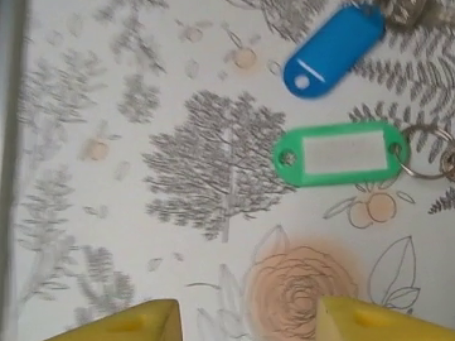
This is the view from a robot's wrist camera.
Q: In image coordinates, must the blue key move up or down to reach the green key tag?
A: down
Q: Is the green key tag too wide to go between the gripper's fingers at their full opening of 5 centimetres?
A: no
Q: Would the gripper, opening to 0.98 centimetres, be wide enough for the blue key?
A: no
